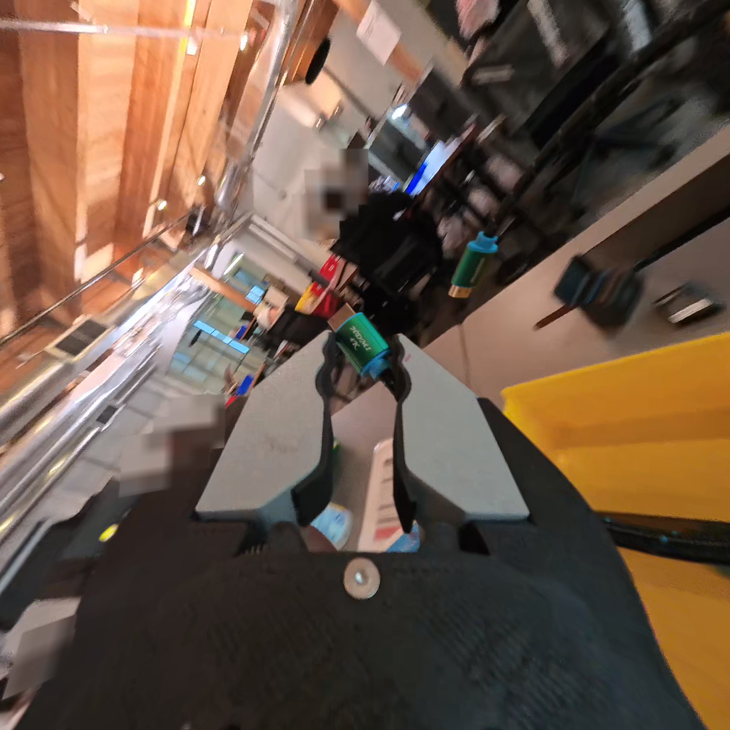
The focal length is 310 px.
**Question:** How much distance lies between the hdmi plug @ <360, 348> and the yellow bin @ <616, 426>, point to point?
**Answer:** 15.4 inches

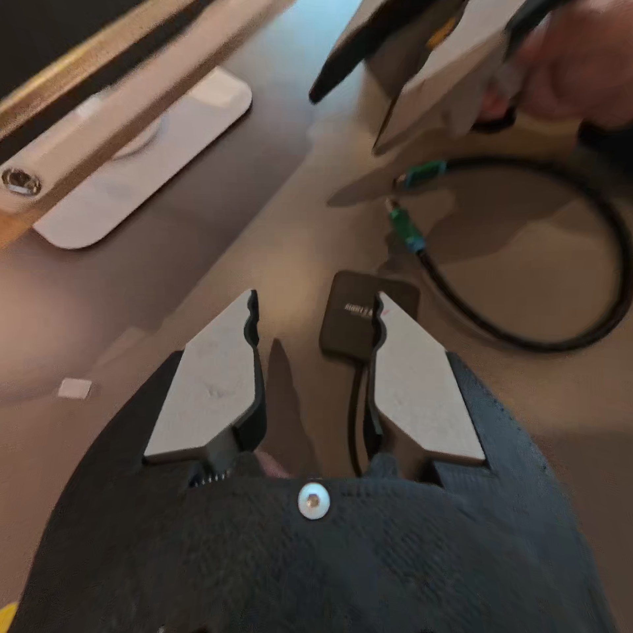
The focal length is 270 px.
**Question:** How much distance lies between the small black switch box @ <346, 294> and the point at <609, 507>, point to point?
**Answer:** 7.7 inches

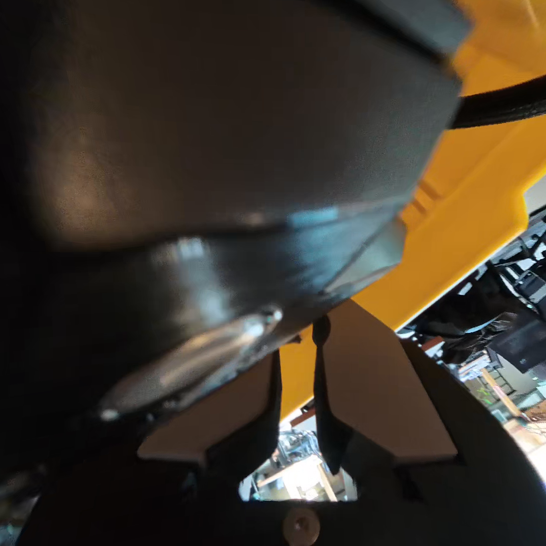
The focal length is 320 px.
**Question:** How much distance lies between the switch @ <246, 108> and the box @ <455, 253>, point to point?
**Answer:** 4.7 inches

